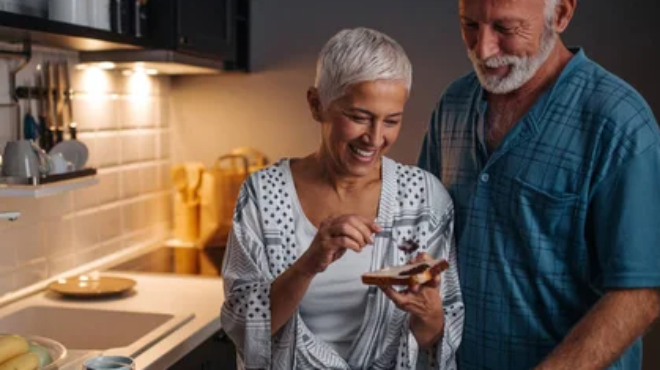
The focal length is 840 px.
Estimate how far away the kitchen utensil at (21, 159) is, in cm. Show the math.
Edge pixels: (23, 139), (23, 178)
Actual span: about 10.6 cm
Span in the image = 178 - 139 = 39 px
Distance from the camera = focal length * actual span / span in the image = 840 * 10.6 / 39 = 228.3 cm
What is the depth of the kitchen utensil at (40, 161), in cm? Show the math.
Edge pixels: (34, 141), (43, 177)
Actual span: about 10.3 cm
Span in the image = sqrt((43 - 34)^2 + (177 - 141)^2) = 37 px
Distance from the camera = focal length * actual span / span in the image = 840 * 10.3 / 37 = 233.8 cm
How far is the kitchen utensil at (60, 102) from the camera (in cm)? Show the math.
Edge pixels: (60, 62), (63, 140)
Actual span: about 25.2 cm
Span in the image = sqrt((63 - 60)^2 + (140 - 62)^2) = 78 px
Distance from the camera = focal length * actual span / span in the image = 840 * 25.2 / 78 = 271.4 cm
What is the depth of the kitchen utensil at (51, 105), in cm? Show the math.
Edge pixels: (50, 61), (49, 150)
Actual span: about 28.2 cm
Span in the image = sqrt((50 - 49)^2 + (150 - 61)^2) = 89 px
Distance from the camera = focal length * actual span / span in the image = 840 * 28.2 / 89 = 266.2 cm
